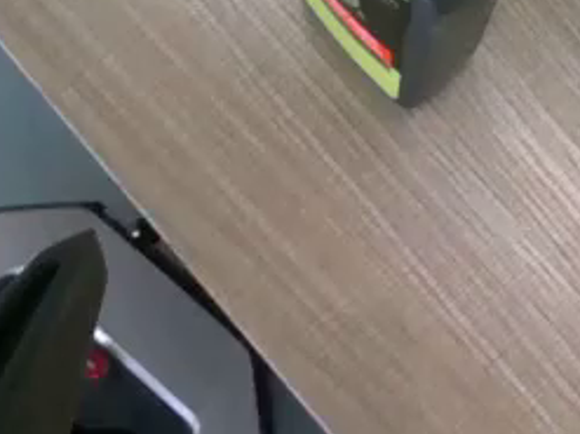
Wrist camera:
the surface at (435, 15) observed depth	19.1 cm
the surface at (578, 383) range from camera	26.9 cm
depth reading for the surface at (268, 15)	30.0 cm
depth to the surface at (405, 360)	27.6 cm
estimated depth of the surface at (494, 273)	27.7 cm
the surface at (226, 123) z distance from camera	29.6 cm
